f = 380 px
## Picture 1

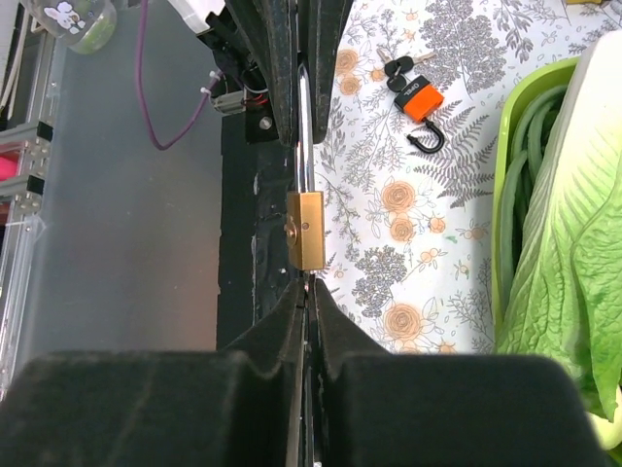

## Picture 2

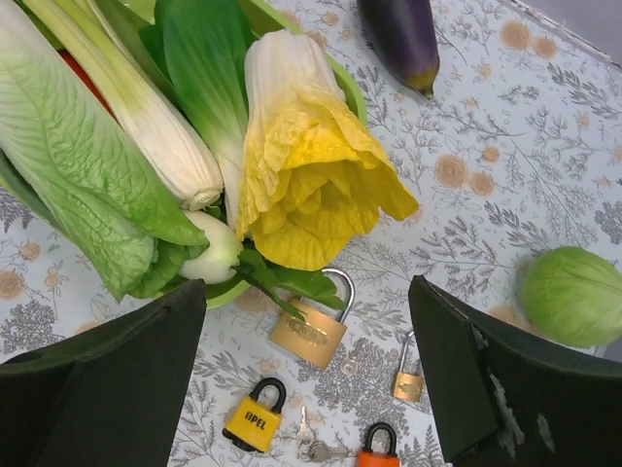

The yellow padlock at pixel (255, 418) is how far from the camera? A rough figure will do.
368 millimeters
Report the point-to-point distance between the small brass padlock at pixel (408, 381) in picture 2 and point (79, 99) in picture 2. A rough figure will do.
397 millimeters
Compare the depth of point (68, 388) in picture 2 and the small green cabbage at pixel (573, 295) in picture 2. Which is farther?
The small green cabbage at pixel (573, 295) in picture 2
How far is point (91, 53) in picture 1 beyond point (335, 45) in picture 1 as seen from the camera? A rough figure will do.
607 millimeters
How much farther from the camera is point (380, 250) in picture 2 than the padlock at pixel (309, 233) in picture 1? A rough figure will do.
298 millimeters
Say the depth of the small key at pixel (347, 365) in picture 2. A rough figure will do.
406 millimeters
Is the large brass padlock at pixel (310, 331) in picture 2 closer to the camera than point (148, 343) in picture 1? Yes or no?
Yes
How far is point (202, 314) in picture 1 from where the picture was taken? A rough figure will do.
513 millimeters
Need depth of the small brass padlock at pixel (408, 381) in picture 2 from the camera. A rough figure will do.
400 millimeters
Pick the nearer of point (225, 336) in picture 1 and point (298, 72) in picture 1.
Point (298, 72) in picture 1
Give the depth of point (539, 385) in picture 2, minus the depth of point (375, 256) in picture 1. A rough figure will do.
-385 millimeters
